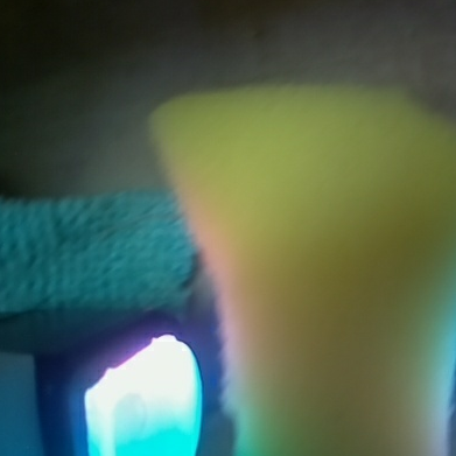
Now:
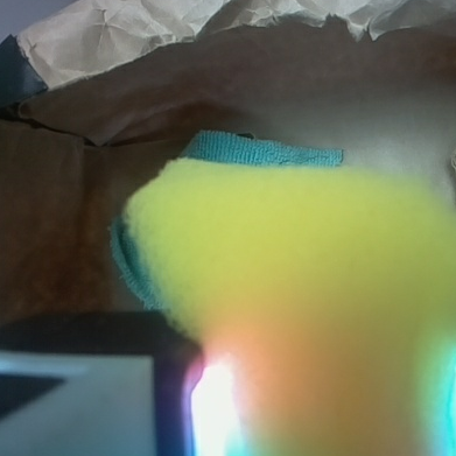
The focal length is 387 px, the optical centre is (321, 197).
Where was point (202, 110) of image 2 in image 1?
out of view
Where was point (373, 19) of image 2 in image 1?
out of view
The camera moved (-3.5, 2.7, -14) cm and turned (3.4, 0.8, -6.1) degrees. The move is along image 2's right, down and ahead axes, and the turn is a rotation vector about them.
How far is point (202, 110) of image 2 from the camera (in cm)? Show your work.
In image 1: out of view, so can't triangulate
Depth ≈ 20.9 cm
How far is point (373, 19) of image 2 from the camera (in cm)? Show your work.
In image 1: out of view, so can't triangulate
Depth ≈ 11.5 cm
